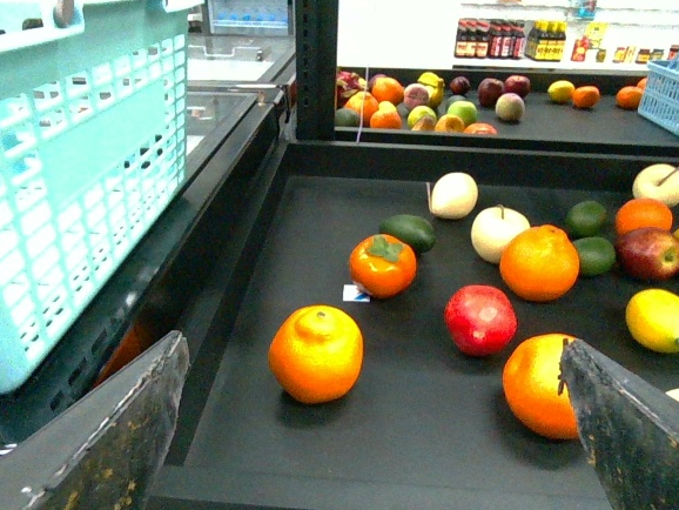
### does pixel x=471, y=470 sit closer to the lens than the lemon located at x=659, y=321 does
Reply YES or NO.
YES

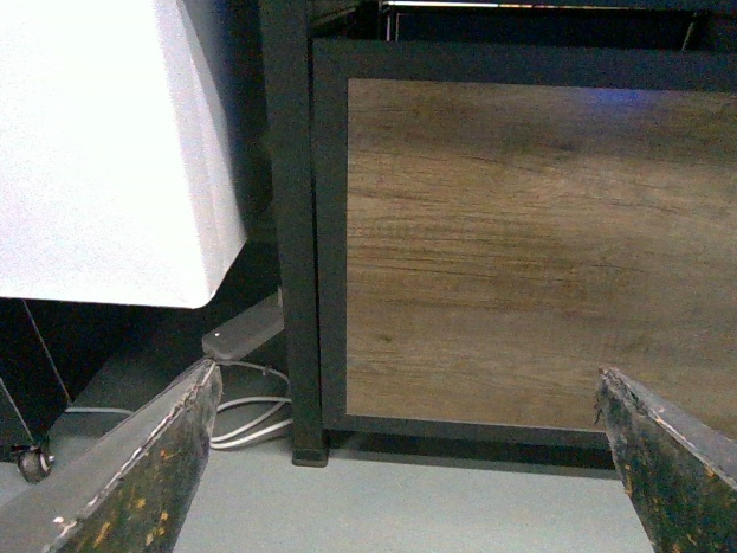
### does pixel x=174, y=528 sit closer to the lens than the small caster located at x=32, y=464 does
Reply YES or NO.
YES

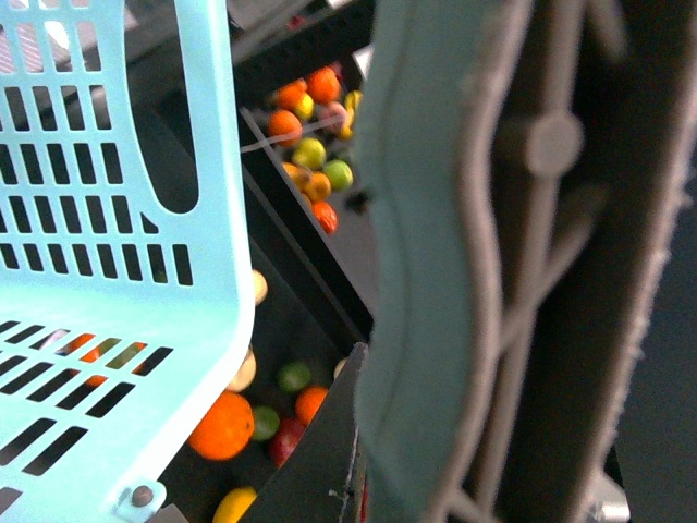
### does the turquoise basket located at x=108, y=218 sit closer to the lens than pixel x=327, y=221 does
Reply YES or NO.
YES

